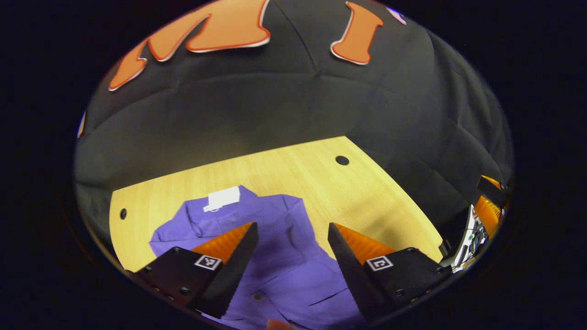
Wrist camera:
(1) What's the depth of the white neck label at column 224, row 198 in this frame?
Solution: 0.396 m
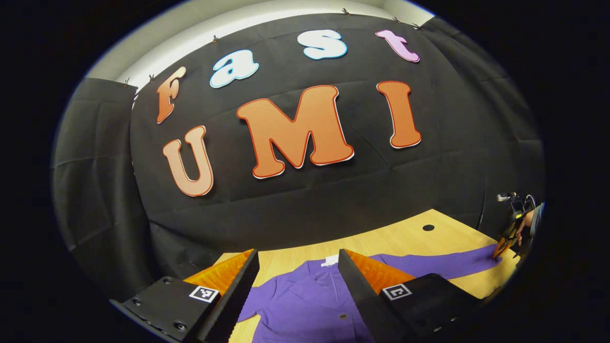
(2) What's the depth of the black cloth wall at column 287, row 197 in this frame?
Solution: 0.686 m
